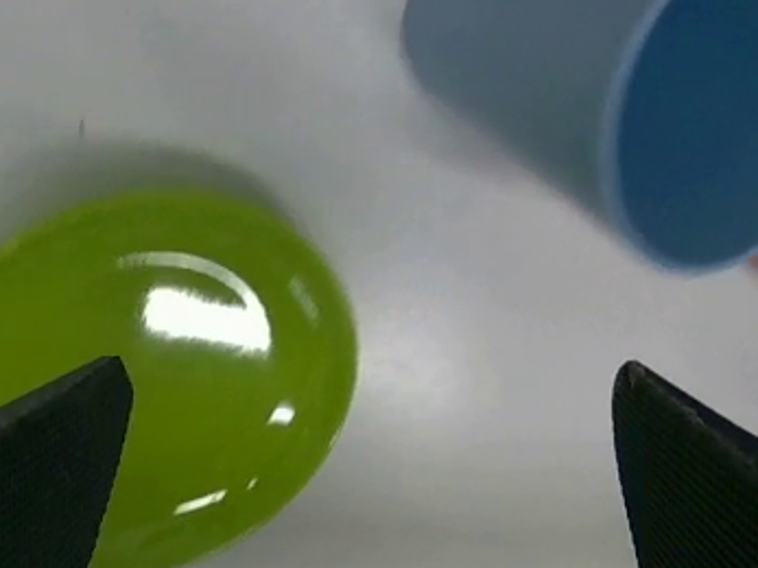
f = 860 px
### If the robot shifts sideways to the camera's right, does it go away from or toward the green plate at column 221, row 313?
Options: toward | away from
away from

### Drag the blue cup horizontally toward the nearest side edge of the frame. Which of its sides is at the front, right or left?
Options: right | left
right

### From the camera's perspective, should a hand pushing the blue cup sideways toward the gripper start on its left or right side?
Options: left | right
right

